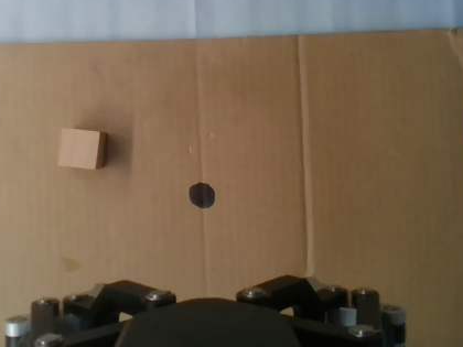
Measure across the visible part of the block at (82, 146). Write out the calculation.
Physical size: about 2.9 cm
Opposite edges: (80, 167), (84, 130)
Size in the image = sqrt((84 - 80)^2 + (167 - 130)^2) = 37 px
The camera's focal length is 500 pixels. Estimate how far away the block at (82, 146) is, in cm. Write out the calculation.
Depth = focal length * physical size / size in the image = 500 * 2.9 / 37 = 39.2 cm
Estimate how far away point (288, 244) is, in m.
0.41
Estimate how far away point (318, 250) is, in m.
0.41
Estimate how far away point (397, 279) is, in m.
0.41
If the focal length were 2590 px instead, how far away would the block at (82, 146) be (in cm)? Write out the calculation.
Depth = focal length * physical size / size in the image = 2590 * 2.9 / 37 = 203.0 cm
